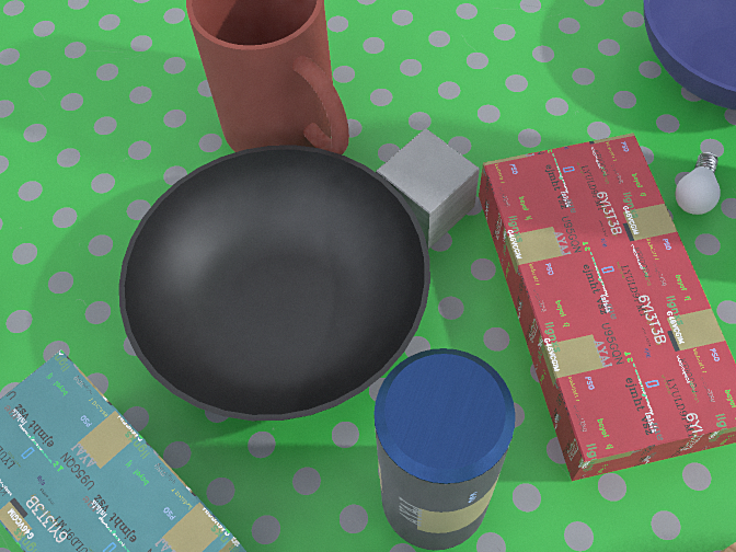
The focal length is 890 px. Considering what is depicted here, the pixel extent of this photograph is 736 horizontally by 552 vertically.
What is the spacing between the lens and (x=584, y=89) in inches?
22.25

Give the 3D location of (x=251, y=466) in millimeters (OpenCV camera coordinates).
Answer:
(-60, 98, 459)

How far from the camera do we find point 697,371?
0.43 m

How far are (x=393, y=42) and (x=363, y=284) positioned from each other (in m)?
0.18

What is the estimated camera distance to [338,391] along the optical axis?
0.45 metres

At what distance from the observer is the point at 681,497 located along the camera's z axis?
44.2cm

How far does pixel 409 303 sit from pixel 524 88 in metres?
0.18

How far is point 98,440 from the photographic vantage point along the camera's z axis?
15.41 inches

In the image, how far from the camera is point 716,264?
1.650 feet

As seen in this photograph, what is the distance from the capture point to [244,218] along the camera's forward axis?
0.51 m

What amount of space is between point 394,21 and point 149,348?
0.932 ft

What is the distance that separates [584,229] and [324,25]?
17.9 cm

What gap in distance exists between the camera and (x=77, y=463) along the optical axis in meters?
0.39

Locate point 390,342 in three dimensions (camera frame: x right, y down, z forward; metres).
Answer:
(0.012, 0.035, 0.463)

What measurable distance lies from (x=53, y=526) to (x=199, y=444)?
4.02 inches

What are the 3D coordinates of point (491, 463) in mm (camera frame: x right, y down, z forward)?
(45, 68, 322)

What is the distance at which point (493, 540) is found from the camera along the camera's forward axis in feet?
1.43

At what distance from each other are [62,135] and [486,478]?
36.9 cm
